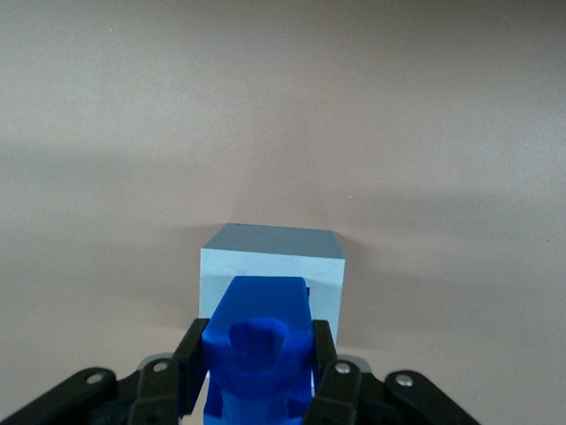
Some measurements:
bright-blue plastic chunk visible?

Yes

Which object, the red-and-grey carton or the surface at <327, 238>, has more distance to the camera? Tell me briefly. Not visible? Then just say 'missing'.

missing

Give the pixel coordinates of the light-gray plastic cube. Not visible? Then just say 'missing'.

<272, 270>

